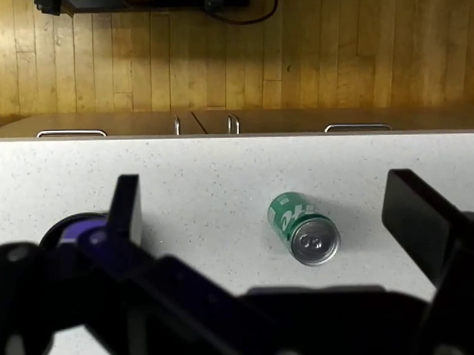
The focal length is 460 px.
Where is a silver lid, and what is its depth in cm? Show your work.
Position in the image: (315, 238)
Opposite edges: (294, 255), (336, 228)
Size in the image = sqrt((336 - 294)^2 + (255 - 228)^2) = 50 px
True size: about 5.5 cm
Depth = focal length * true size / size in the image = 460 * 5.5 / 50 = 50.6 cm
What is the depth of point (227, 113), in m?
1.320
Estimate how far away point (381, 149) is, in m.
0.590
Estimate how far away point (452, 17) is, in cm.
139.0
